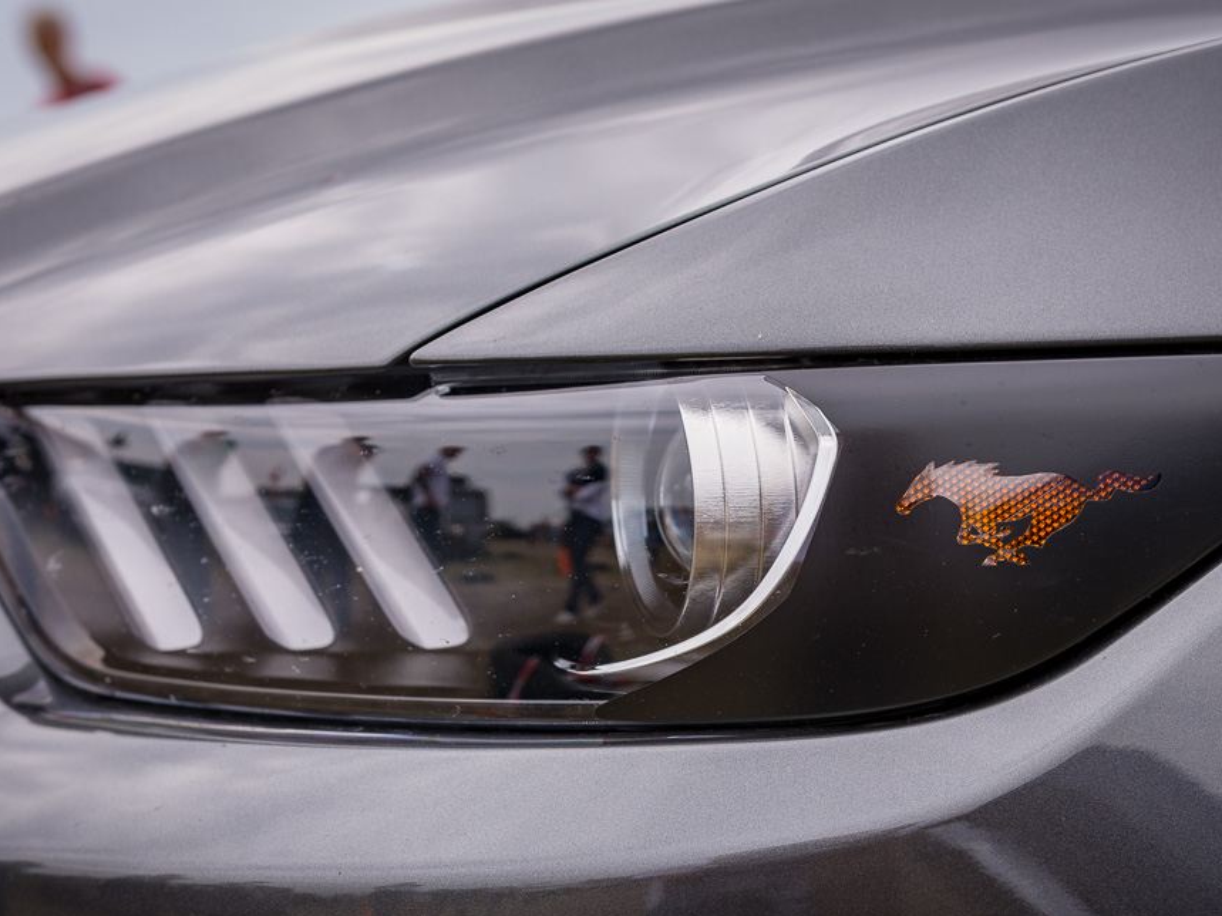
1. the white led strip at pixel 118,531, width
0.9 inches.
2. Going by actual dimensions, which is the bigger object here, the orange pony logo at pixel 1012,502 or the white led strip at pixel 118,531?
The white led strip.
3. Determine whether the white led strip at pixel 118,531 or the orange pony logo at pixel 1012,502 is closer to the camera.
The orange pony logo.
